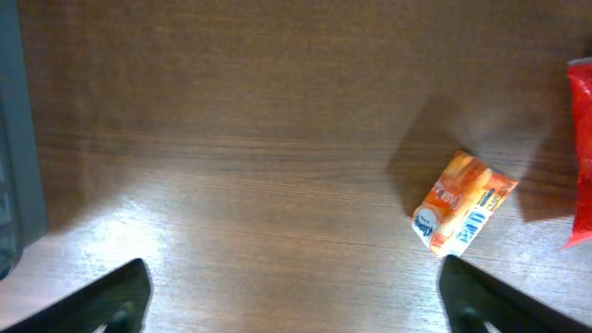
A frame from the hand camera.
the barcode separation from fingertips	17 centimetres
